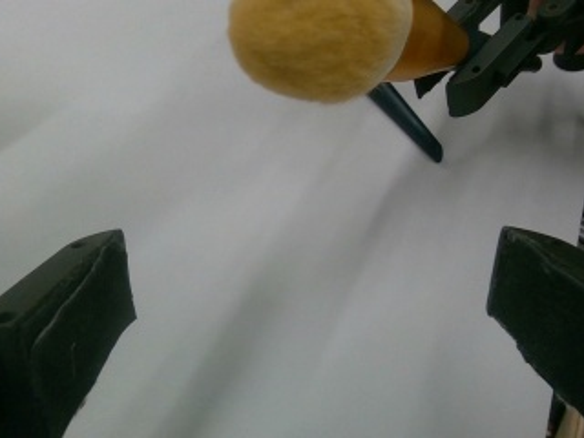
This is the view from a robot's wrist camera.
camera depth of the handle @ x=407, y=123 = 26.7 centimeters
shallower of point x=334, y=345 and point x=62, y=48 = Point x=334, y=345
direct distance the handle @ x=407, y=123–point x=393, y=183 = 5.1 centimeters
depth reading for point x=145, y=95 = 24.1 centimeters
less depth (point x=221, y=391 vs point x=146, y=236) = Point x=221, y=391
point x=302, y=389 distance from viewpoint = 16.4 centimeters
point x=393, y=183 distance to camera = 24.3 centimeters
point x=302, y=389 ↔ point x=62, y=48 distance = 25.5 centimeters
